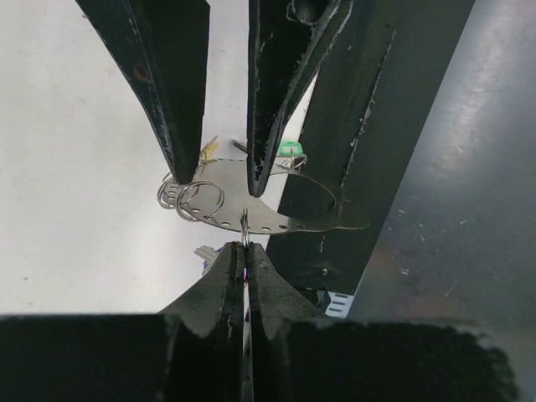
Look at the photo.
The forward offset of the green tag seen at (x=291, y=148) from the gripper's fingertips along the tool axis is 0.214m.
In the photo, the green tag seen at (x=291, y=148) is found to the right of the gripper.
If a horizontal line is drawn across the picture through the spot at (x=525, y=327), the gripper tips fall above it.
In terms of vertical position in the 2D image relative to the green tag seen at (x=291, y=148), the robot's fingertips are further down.
